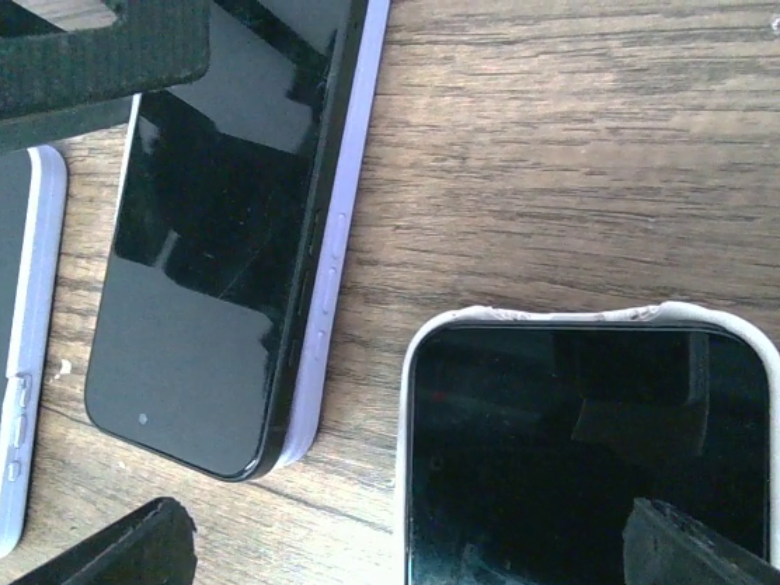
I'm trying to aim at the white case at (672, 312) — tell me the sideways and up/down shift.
Just 5.2 cm right and 3.0 cm up.

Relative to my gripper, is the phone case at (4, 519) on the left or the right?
Left, as far as I can tell.

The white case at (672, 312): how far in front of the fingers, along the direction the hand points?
2.8 cm.

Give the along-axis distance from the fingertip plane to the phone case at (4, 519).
Something like 6.9 cm.

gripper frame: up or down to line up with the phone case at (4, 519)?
Move the gripper down.

